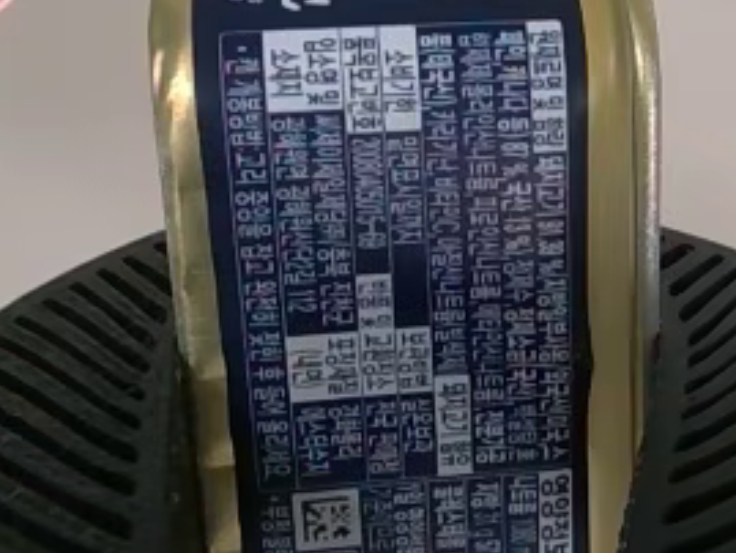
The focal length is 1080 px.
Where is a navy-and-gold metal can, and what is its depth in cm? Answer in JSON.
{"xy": [400, 499], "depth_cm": 10.5}
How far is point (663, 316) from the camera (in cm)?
10.7
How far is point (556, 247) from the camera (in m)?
0.101
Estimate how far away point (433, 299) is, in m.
0.101
